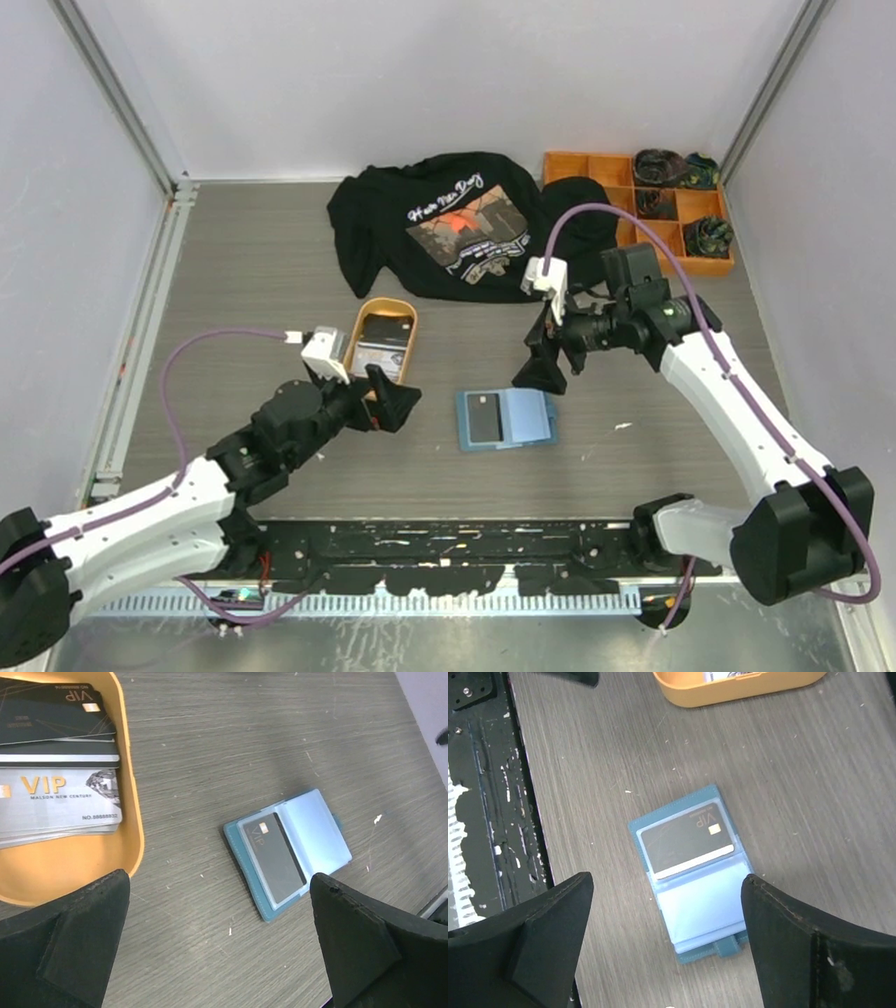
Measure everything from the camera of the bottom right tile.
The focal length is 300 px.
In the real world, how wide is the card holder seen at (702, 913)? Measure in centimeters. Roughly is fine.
10 centimetres.
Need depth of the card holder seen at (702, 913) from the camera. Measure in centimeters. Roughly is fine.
29 centimetres.
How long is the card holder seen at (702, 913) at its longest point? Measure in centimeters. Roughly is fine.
16 centimetres.
